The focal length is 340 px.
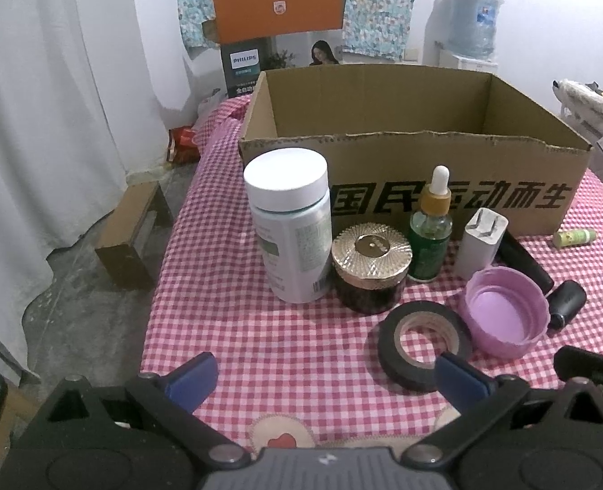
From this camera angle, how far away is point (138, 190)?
0.99 meters

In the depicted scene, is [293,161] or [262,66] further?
[262,66]

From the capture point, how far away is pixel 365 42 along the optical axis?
1.61 meters

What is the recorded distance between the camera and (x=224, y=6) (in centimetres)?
91.2

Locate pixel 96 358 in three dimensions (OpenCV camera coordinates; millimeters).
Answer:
(-565, 291, 757)

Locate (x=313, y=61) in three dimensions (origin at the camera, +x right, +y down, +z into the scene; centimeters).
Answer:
(3.1, -68.1, 111.8)

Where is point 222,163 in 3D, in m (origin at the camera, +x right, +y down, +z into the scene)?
(-0.104, -0.107, 0.426)

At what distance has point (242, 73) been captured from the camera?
1105 mm

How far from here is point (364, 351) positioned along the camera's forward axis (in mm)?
221

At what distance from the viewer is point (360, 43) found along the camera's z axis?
161.5 cm

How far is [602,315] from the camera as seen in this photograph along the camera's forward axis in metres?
0.21

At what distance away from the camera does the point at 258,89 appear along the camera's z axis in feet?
1.04

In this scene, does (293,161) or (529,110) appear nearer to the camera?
(293,161)

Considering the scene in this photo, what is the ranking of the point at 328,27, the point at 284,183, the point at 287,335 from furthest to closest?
the point at 328,27, the point at 287,335, the point at 284,183

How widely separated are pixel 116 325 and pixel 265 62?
99.4 centimetres

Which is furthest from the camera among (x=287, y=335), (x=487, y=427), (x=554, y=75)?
(x=554, y=75)

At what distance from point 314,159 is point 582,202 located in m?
0.37

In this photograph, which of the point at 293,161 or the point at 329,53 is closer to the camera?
the point at 293,161

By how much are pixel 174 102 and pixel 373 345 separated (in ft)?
5.23

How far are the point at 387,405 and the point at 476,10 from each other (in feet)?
6.16

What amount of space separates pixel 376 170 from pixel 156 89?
1.39 meters

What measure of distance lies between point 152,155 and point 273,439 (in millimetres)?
1511

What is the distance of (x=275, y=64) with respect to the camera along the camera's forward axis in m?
1.10
